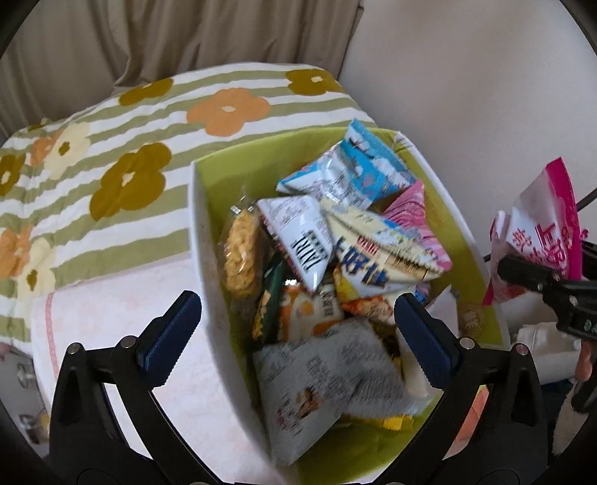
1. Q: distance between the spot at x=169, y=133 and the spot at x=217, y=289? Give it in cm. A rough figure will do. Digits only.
66
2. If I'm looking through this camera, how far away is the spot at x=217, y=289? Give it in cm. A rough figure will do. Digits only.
17
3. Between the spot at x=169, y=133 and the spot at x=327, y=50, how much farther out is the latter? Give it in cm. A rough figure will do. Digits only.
34
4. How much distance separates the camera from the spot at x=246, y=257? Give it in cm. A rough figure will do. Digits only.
19
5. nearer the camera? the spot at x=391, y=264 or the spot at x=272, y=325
spot at x=391, y=264
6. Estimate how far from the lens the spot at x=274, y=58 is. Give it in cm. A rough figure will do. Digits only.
100
